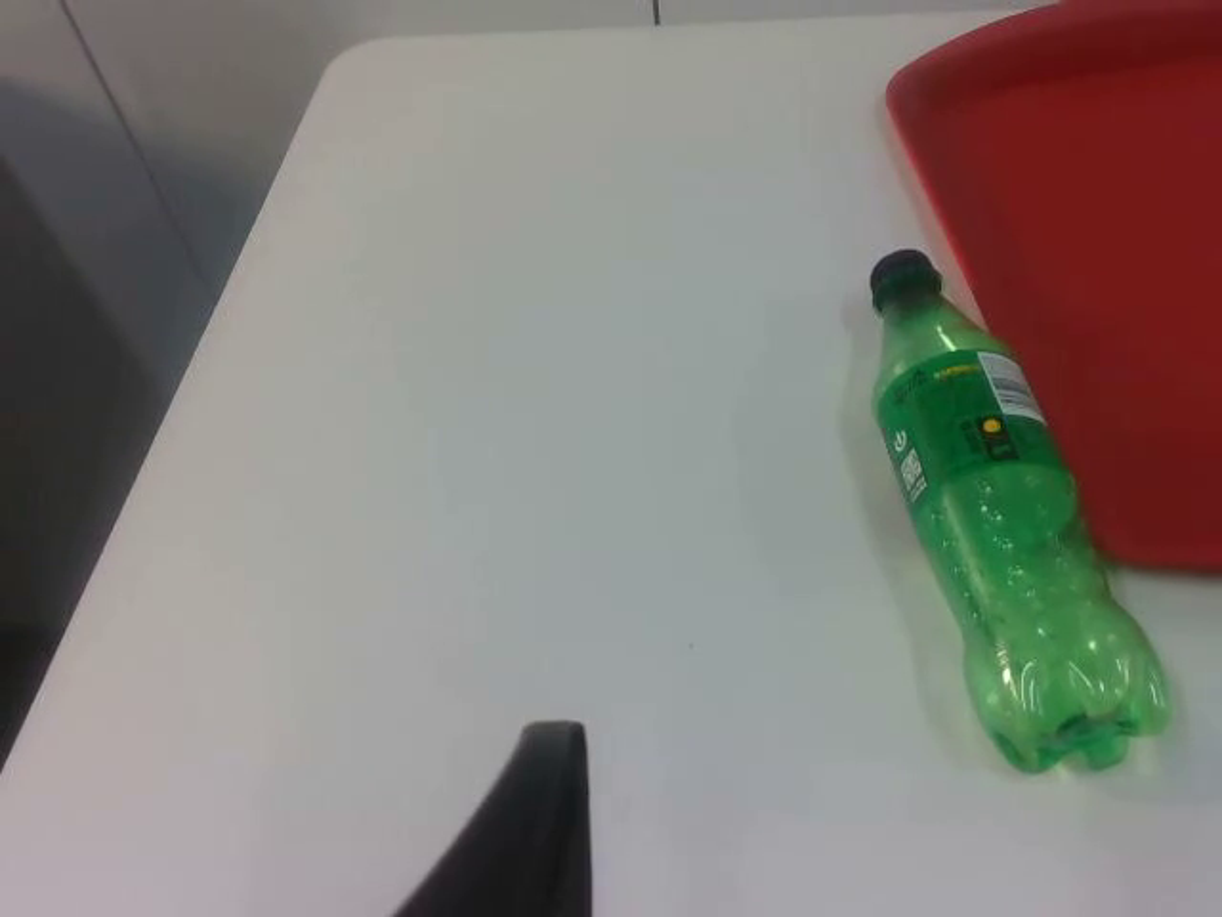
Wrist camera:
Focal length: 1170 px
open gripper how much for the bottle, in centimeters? 6 cm
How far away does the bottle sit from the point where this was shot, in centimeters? 39 cm
